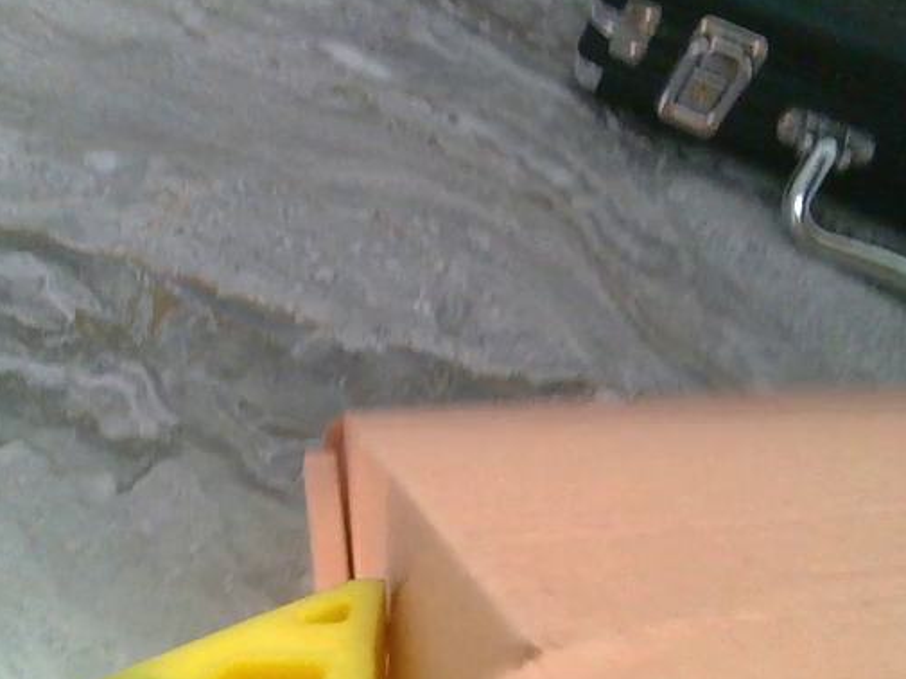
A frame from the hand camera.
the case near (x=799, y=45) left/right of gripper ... Right.
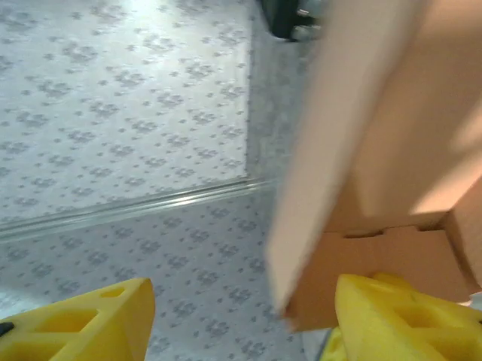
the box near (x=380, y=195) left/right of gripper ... Right.
